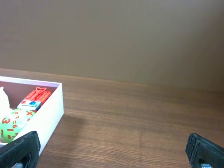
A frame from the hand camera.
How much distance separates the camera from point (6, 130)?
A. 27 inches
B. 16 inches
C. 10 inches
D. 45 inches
C.
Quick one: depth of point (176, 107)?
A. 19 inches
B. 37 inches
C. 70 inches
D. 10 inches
A.
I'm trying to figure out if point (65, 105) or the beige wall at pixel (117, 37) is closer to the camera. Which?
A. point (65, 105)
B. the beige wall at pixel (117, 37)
A.
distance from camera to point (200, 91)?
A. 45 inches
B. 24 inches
B.
